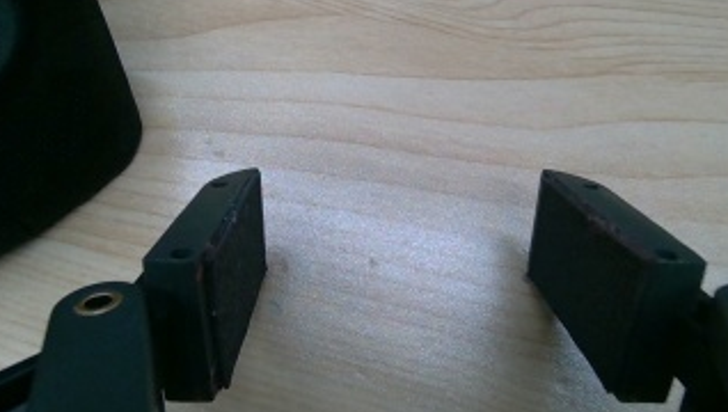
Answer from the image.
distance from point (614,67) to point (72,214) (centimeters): 14
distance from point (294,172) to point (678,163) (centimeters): 9
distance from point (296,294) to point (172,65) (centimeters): 7
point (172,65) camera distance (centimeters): 13
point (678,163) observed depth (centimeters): 12
